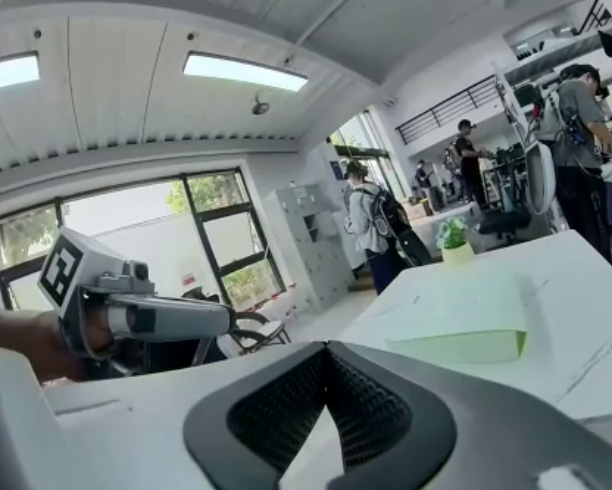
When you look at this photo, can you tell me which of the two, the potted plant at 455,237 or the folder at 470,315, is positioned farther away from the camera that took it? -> The potted plant
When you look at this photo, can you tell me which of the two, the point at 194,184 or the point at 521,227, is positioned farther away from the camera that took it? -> The point at 194,184
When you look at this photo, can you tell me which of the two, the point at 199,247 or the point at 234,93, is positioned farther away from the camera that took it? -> The point at 199,247
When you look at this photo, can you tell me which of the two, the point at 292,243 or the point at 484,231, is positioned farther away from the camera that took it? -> The point at 292,243
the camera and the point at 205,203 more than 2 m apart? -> Yes
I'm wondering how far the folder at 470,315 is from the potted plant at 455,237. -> Approx. 0.44 m
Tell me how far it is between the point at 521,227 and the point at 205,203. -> Approx. 4.10 m
